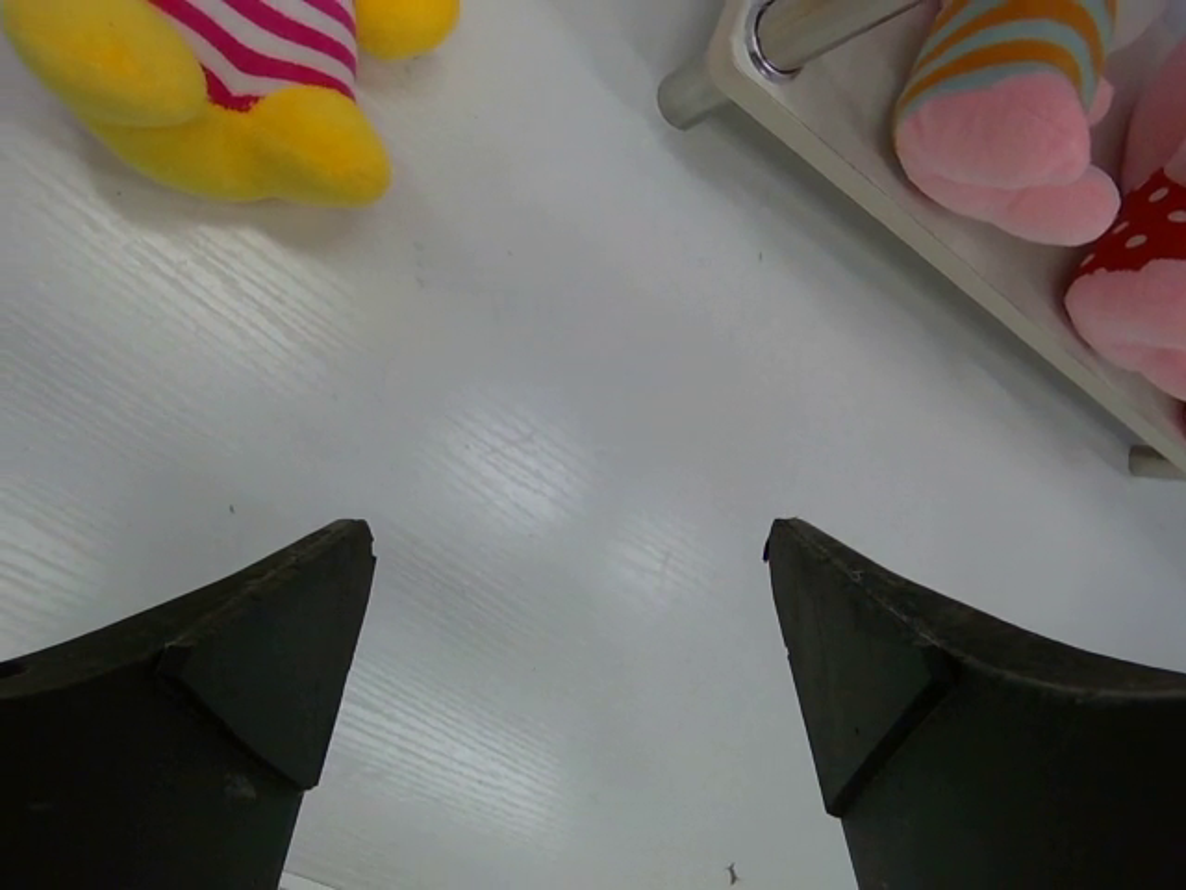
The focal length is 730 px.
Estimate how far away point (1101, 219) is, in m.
0.276
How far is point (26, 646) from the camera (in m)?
0.231
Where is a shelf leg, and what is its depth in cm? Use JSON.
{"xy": [690, 97], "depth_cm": 30.8}
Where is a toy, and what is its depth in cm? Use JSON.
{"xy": [225, 97], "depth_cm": 19.7}
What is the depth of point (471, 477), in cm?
29.7
